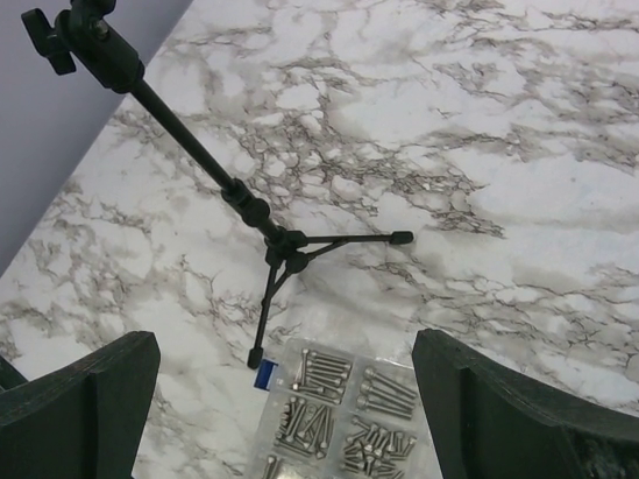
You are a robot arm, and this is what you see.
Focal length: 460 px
Is the fingertip distance to the tripod stand at <82, 34> shorter than 290 millimetres? Answer in JSON. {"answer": true}
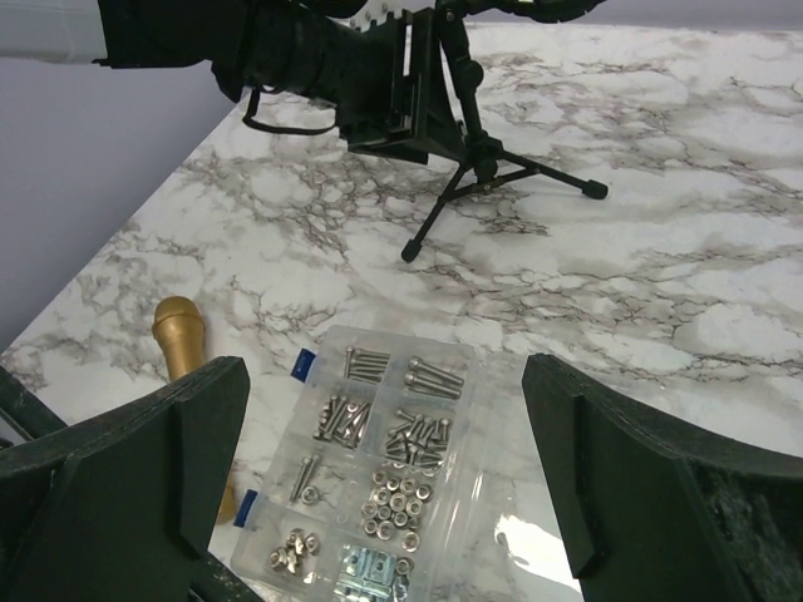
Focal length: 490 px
Is the fingertip distance to the tripod at <483, 151> shorter than 850 millimetres? Answer in JSON. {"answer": true}
